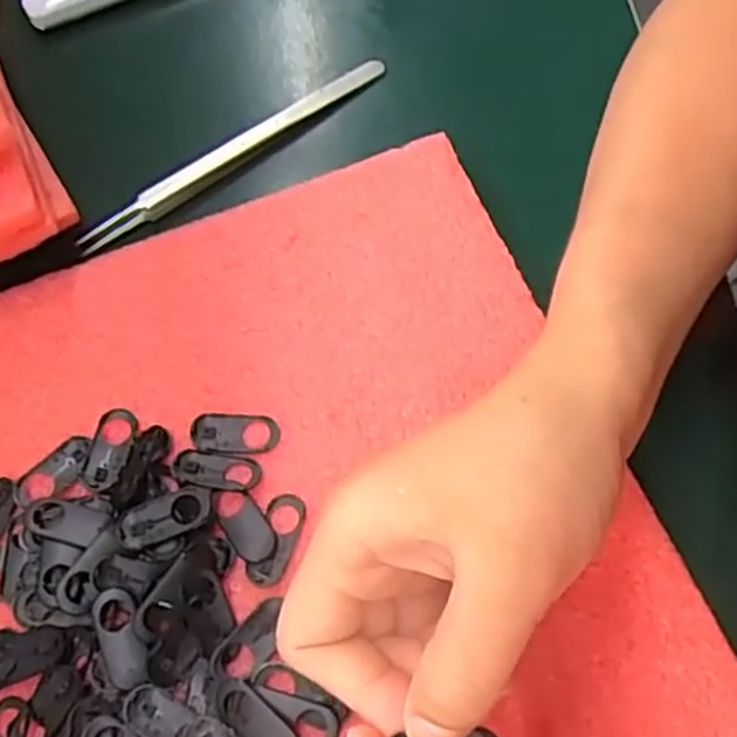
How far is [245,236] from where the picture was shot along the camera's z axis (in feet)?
1.10

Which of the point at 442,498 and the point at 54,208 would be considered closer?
the point at 442,498

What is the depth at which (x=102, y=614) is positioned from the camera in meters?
0.27

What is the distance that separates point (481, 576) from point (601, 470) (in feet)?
0.13

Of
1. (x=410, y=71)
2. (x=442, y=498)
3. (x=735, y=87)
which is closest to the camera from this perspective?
(x=442, y=498)

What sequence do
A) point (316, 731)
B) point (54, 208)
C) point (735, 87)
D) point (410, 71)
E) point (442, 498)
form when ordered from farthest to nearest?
point (410, 71) → point (54, 208) → point (735, 87) → point (316, 731) → point (442, 498)

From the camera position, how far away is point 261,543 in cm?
28.3

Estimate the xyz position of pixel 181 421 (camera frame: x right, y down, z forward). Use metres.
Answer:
(-0.068, 0.019, 0.305)

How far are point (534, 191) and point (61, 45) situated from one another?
0.824ft

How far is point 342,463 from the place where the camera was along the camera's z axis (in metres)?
0.29

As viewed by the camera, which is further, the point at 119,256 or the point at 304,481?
the point at 119,256

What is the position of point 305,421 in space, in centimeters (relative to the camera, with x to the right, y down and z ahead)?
(-2.3, 1.9, 30.3)

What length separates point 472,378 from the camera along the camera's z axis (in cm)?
30.3

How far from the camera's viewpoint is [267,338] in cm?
31.8

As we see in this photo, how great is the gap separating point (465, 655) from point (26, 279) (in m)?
0.24

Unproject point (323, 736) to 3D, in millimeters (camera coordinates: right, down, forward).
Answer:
(-14, 113, 258)

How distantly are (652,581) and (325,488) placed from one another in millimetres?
112

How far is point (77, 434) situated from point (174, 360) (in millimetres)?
44

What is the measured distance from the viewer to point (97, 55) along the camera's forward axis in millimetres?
437

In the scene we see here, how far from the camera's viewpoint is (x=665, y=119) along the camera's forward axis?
285mm

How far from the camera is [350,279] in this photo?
0.32m

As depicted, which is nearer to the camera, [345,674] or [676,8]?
[345,674]

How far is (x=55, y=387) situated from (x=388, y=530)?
0.538 feet
